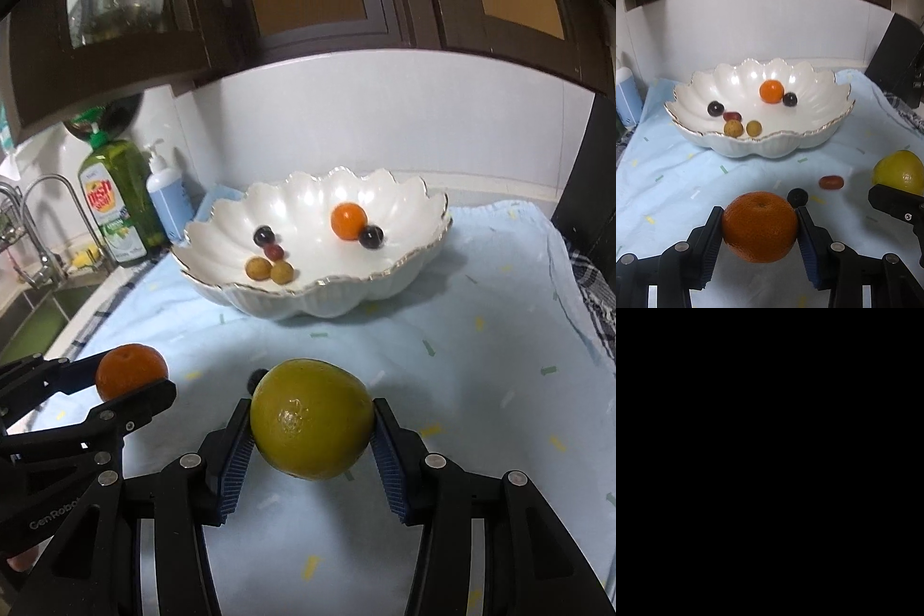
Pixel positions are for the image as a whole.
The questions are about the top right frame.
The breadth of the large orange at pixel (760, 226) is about 0.042 m.
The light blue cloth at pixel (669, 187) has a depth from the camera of 0.222 m.
